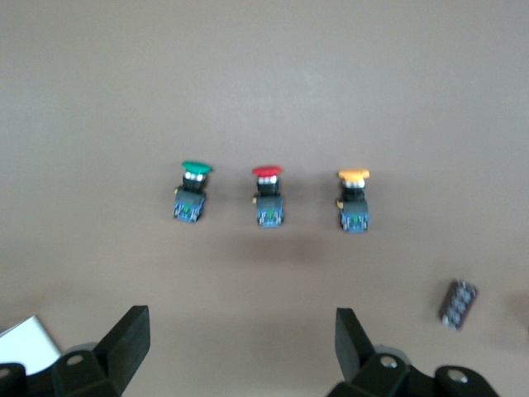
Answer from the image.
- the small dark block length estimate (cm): 7
